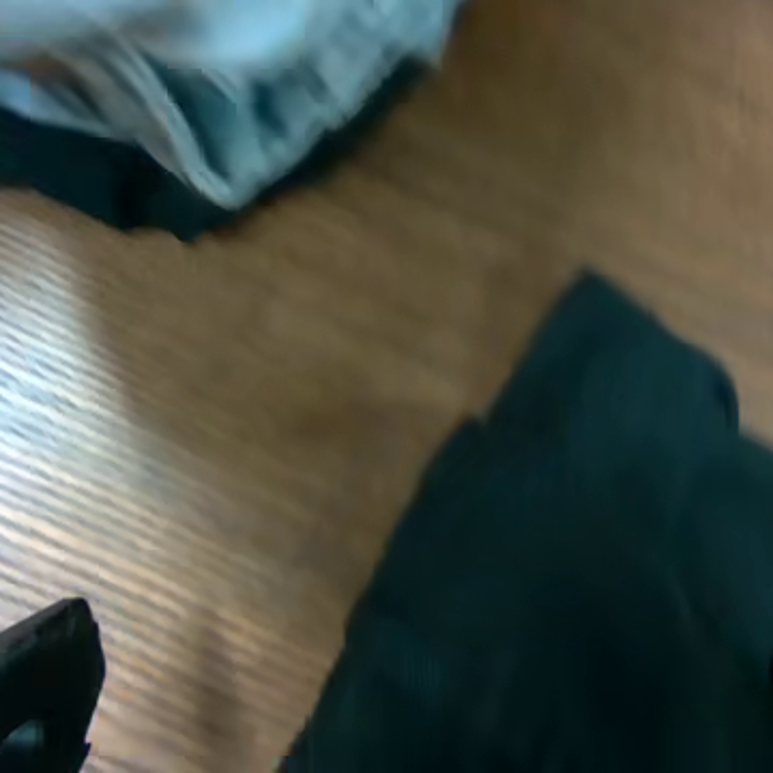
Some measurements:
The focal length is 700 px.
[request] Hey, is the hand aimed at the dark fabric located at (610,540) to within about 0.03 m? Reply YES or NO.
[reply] NO
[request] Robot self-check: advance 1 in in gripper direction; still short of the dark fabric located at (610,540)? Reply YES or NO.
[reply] YES
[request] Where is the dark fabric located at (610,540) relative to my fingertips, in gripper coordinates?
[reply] right: 0.040 m, down: 0.030 m and forward: 0.059 m
